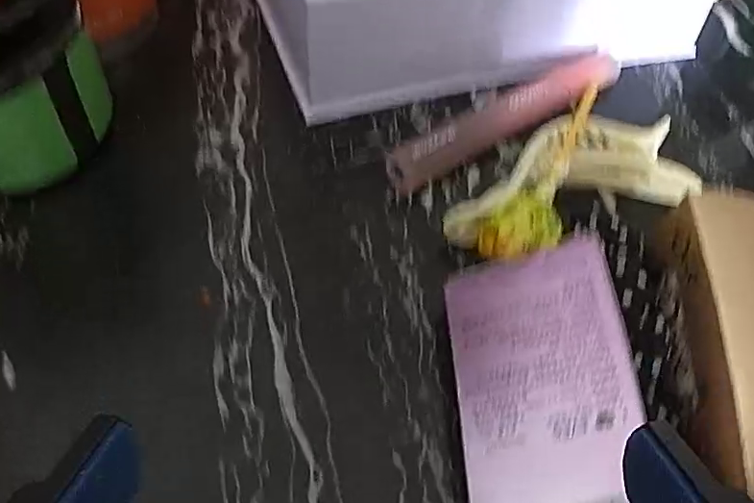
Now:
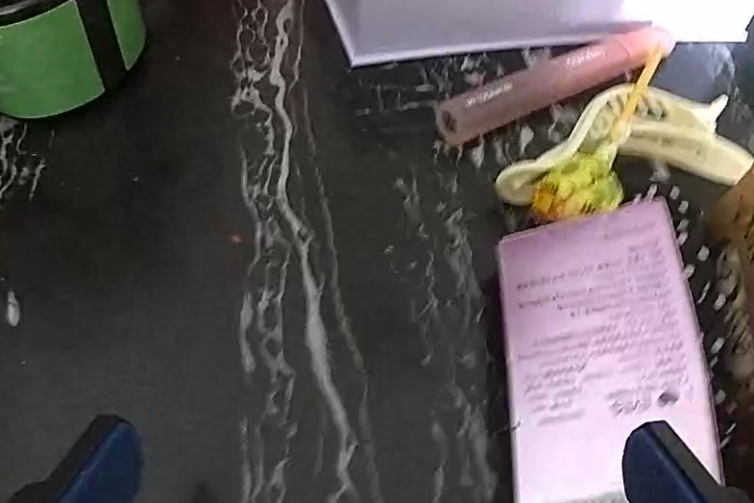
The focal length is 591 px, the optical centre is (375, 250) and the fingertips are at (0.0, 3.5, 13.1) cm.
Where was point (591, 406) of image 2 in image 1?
[533, 432]
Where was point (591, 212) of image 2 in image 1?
[532, 250]
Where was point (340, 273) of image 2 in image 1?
[301, 322]
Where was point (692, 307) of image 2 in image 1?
[625, 332]
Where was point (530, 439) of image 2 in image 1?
[480, 465]
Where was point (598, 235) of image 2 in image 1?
[537, 271]
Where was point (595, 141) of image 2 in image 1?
[536, 180]
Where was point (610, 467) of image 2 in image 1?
[556, 487]
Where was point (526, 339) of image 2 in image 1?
[473, 373]
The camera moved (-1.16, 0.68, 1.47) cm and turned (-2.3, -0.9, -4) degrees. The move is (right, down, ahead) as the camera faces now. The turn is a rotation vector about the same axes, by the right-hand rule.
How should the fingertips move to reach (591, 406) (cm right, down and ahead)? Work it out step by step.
In image 1: (533, 432)
Lens distortion: too large to triangulate
Depth: about 13.1 cm
Right of the camera: about 5.2 cm
Down from the camera: about 3.7 cm
Offset = (right, down, depth) - fingertips = (5.2, 3.7, 13.1) - (0.0, 3.5, 13.1) = (5.2, 0.2, 0.0) cm
If I closed now, would that point be between the fingertips? no
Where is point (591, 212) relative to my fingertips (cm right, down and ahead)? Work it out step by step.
In image 1: (532, 250)
Lens distortion: too large to triangulate
Depth: about 16.2 cm
Right of the camera: about 6.2 cm
Down from the camera: about -1.1 cm
Offset = (right, down, depth) - fingertips = (6.2, -1.1, 16.2) - (0.0, 3.5, 13.1) = (6.2, -4.6, 3.1) cm
If I closed now, would that point be between the fingertips? no
